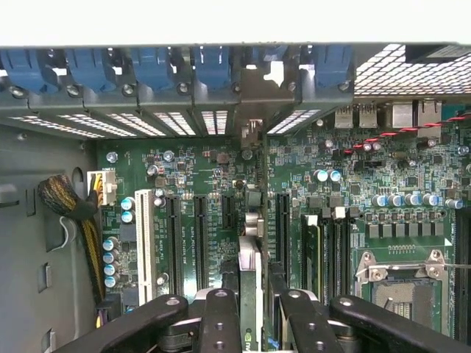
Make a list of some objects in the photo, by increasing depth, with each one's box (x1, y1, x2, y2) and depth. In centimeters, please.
1. blue plastic latch: [0, 49, 59, 94], 9.3 cm
2. blue plastic latch: [65, 49, 116, 93], 9.4 cm
3. blue plastic latch: [131, 48, 174, 91], 9.4 cm
4. blue plastic latch: [311, 45, 352, 88], 9.6 cm
5. blue plastic latch: [194, 46, 231, 90], 9.7 cm
6. green motherboard: [98, 123, 471, 335], 20.4 cm
7. metal CPU socket: [355, 249, 450, 335], 22.6 cm

